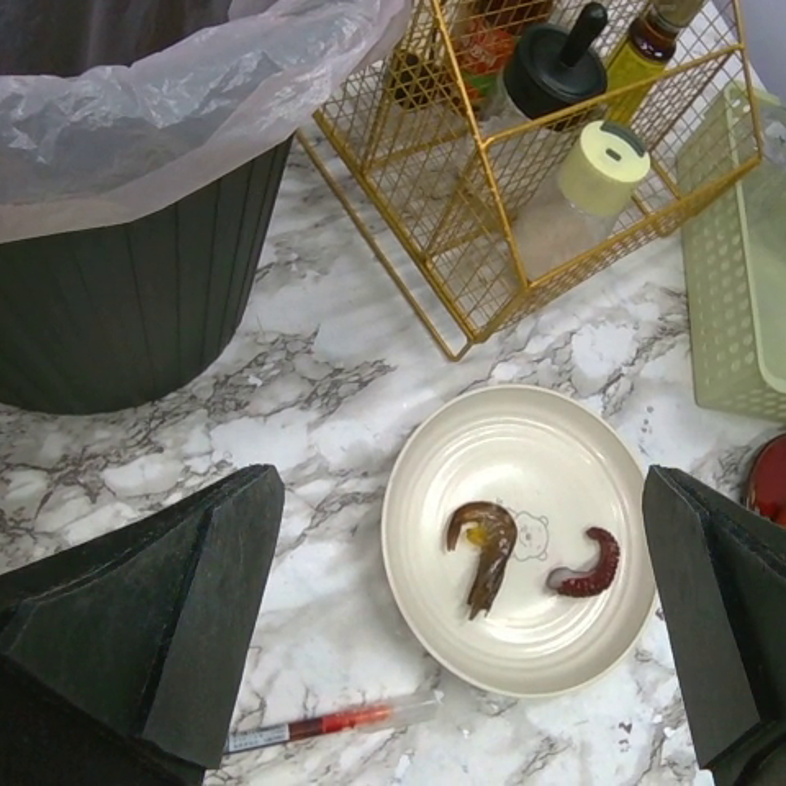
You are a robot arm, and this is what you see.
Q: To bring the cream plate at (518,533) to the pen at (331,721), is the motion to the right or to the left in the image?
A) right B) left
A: B)
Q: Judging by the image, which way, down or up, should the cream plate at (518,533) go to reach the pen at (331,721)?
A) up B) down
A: B)
